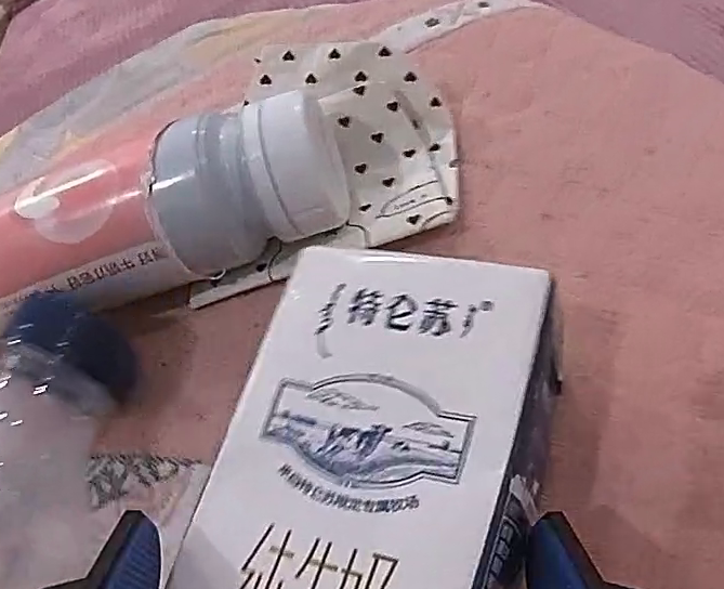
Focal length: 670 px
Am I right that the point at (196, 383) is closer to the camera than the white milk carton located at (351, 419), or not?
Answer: No
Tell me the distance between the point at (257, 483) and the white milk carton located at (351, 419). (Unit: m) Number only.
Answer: 0.021
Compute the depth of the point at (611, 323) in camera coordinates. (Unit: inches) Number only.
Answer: 6.0
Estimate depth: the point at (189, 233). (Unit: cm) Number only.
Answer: 17.2
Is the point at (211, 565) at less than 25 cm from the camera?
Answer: Yes
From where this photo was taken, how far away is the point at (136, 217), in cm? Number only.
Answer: 17.0
